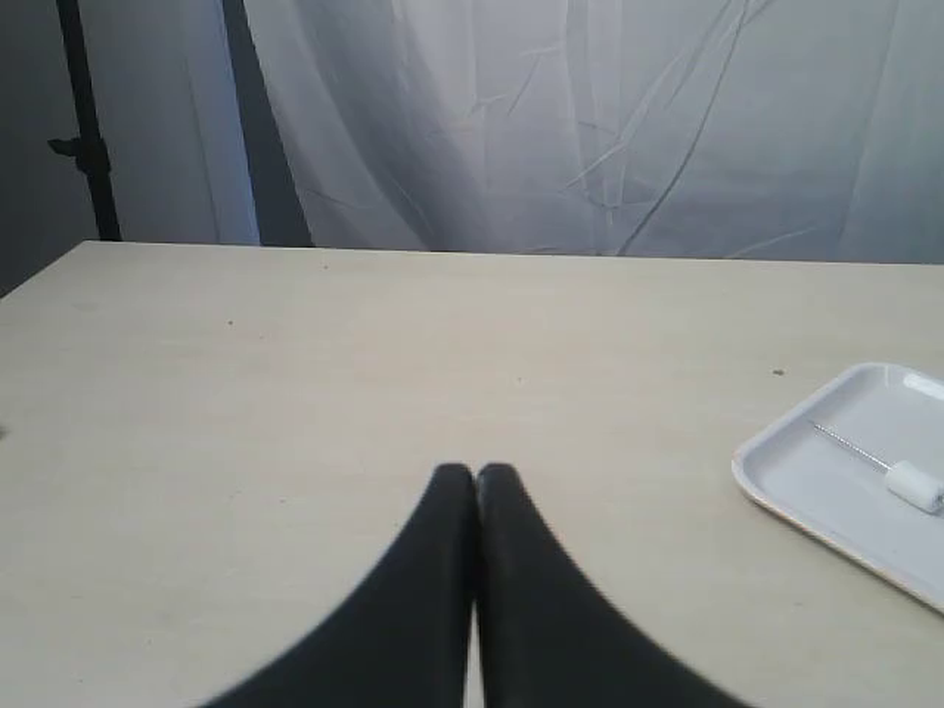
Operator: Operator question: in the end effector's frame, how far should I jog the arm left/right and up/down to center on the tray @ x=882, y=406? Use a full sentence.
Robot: To line the gripper up with the tray @ x=882, y=406 in its own frame, it should move 261 millimetres to the right and 143 millimetres down.
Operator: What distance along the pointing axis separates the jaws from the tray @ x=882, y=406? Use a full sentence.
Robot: The approach-axis offset between the TCP and the tray is 318 millimetres.
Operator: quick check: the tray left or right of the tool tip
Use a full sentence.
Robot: To line up with the tray, the gripper must shift right.
